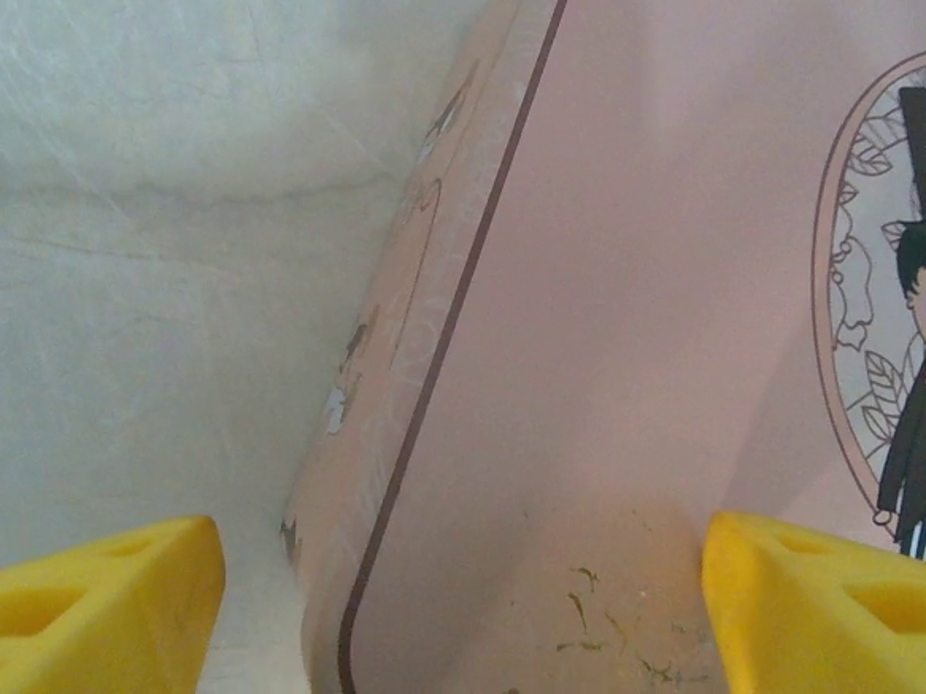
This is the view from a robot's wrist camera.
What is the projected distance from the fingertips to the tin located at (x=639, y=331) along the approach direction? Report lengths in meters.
~0.018 meters.

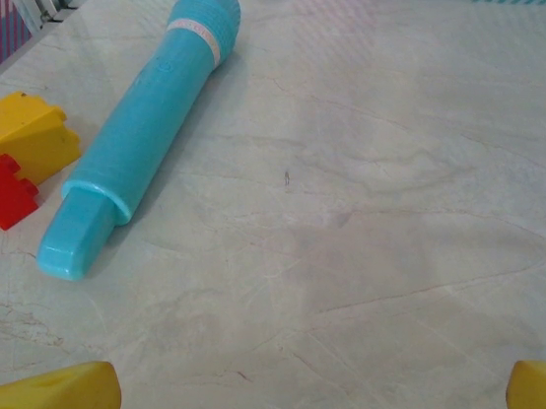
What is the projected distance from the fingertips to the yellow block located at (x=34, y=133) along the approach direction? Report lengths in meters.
~0.131 meters.

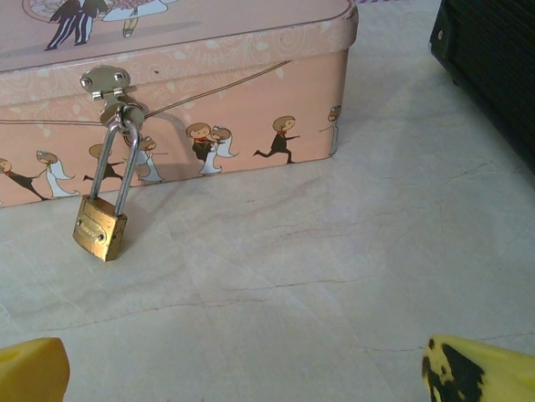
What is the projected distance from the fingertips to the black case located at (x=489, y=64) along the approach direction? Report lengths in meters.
~0.164 meters.

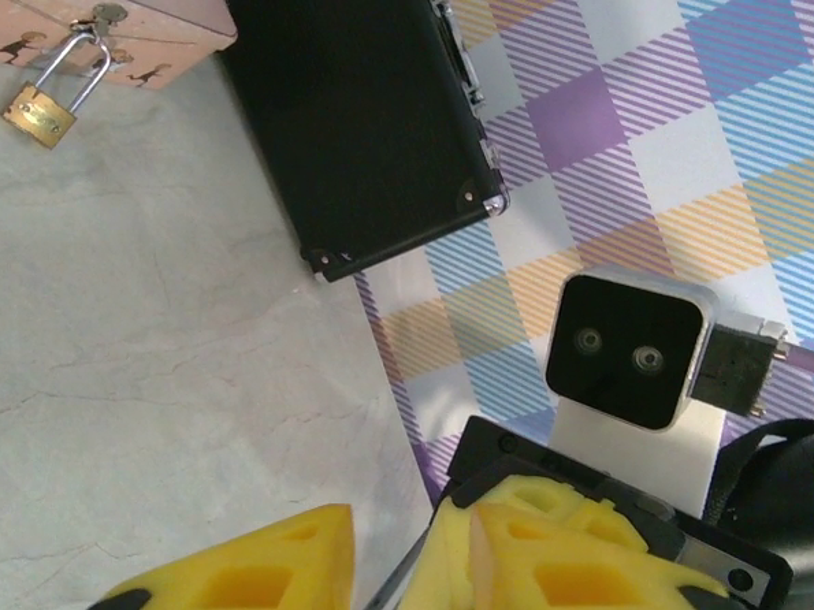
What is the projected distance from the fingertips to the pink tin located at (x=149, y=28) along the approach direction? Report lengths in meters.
~0.330 meters.

